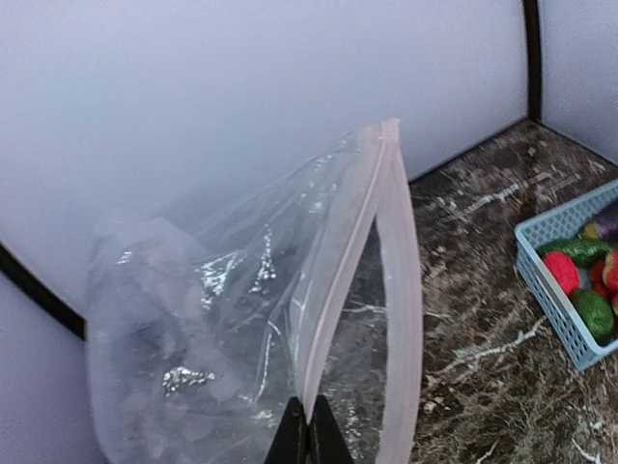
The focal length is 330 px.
Q1. Which has the larger distance to the camera, the spot at pixel x=523, y=339 or the spot at pixel x=81, y=424?
A) the spot at pixel x=523, y=339
B) the spot at pixel x=81, y=424
A1. B

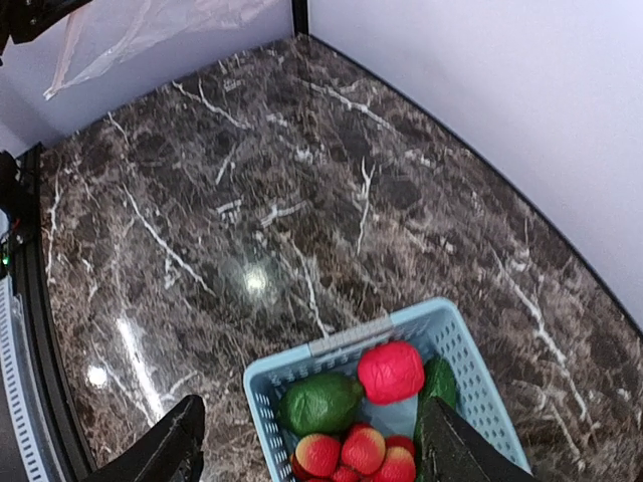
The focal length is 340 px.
Q2. Which has the larger distance to the camera, the spot at pixel x=171, y=434 or the spot at pixel x=496, y=351?
A) the spot at pixel x=171, y=434
B) the spot at pixel x=496, y=351
A2. B

